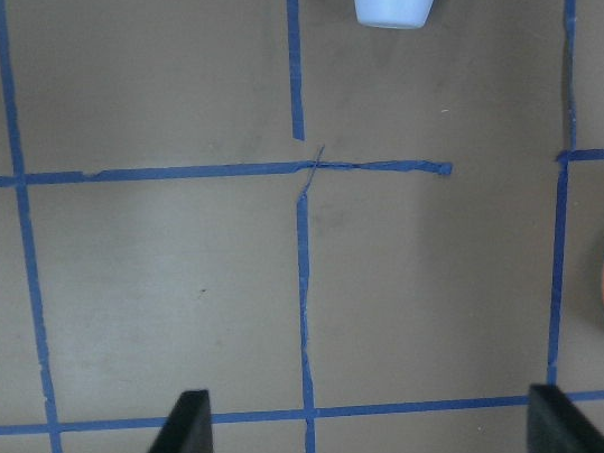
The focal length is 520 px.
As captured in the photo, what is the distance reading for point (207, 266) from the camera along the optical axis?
473mm

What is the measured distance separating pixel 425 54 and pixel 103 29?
0.271 metres

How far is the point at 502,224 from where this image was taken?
46.4cm

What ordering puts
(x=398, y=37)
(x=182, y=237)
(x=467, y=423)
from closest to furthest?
(x=398, y=37), (x=182, y=237), (x=467, y=423)

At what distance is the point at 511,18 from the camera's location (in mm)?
431

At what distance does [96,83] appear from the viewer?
445 mm

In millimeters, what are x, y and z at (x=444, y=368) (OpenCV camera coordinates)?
(134, 134, 489)

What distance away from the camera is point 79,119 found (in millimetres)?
451

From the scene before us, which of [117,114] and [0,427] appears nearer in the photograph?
[117,114]

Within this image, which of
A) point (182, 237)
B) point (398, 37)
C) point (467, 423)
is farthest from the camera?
point (467, 423)

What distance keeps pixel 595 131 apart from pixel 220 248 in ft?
1.148

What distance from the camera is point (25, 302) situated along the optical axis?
481mm

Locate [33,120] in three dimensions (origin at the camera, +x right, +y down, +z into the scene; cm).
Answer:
(-22.9, -9.1, 45.2)

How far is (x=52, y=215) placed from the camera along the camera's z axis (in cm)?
46.7

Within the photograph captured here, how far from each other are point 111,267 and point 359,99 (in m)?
0.265

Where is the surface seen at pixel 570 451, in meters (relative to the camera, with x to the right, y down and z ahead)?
(0.062, 0.052, 0.118)

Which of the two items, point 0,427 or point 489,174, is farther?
point 0,427

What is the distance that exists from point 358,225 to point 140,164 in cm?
19.8

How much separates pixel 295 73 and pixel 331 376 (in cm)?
27.8

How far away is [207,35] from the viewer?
0.437 meters

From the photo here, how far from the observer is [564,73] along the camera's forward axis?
1.440ft

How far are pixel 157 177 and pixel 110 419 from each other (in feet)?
0.769
